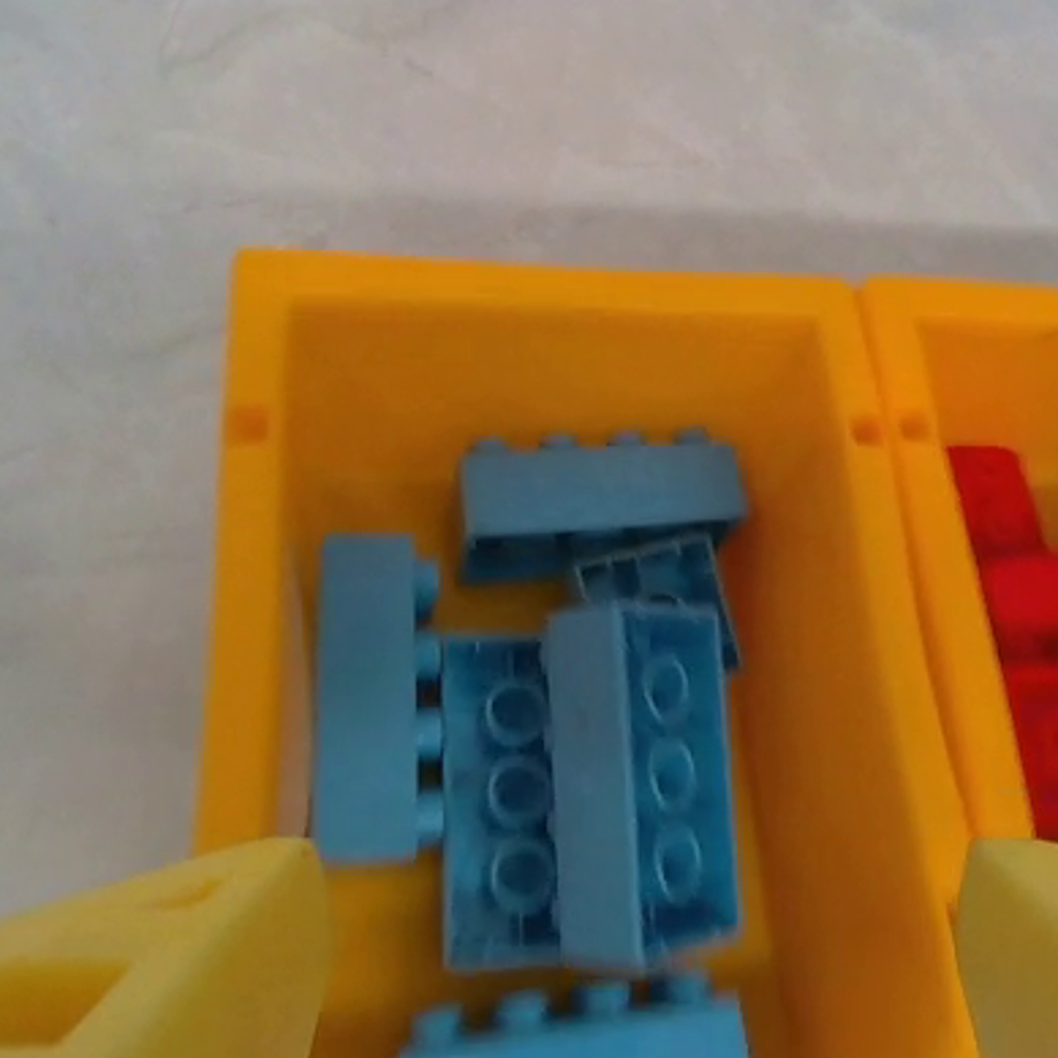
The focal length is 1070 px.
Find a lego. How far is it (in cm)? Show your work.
Location: (550, 504)
Edges: (464, 514), (743, 491)
Span in pixels = √((743 − 464)² + (514 − 491)²) = 280 px
Actual span ≈ 6.2 cm
Depth = focal length × actual span / span in pixels = 1070 × 6.2 / 280 = 23.7 cm
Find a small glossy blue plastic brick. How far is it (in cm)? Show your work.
Location: (373, 735)
Edges: (376, 537), (376, 863)
Span in pixels = 863 − 537 = 326 px
Actual span ≈ 6.3 cm
Depth = focal length × actual span / span in pixels = 1070 × 6.3 / 326 = 20.7 cm
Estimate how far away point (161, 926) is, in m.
0.073
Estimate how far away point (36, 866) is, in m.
0.211
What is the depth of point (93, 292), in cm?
26.2
